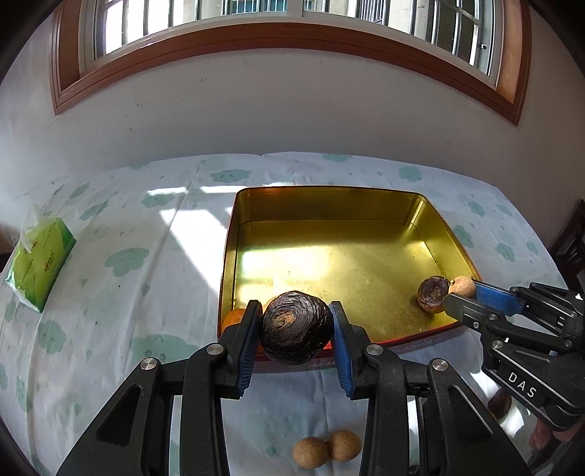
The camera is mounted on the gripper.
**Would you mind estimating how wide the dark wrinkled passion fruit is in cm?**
About 3.5 cm.

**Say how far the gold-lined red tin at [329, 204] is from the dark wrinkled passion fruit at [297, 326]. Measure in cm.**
About 19.4 cm.

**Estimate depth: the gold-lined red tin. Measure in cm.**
About 26.5 cm.

